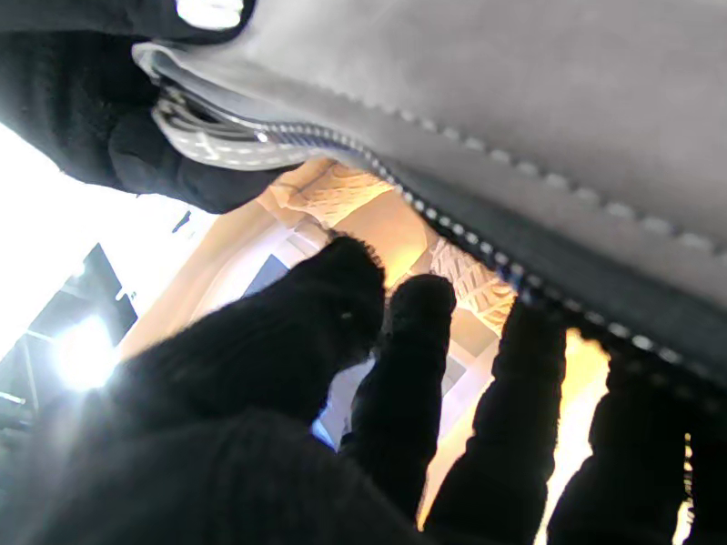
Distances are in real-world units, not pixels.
Prompt: How far apart, point to point, are point (301,227) and point (382,402)?
Response: ~37.1 inches.

Prompt: How much depth separates point (117,139) from point (320,218)?
Response: ~34.7 inches.

Prompt: Work out whether point (301,227) or point (382,402) is the more distant one.
Response: Point (301,227).

Prompt: Between point (487,51) and point (320,218), how far is it?
Response: ~38.0 inches.

Prompt: How far is point (117,139) to point (165,10)?
Response: ~2.2 inches.

Prompt: Depth estimate for point (87,83), please.
Response: ~5.8 inches.

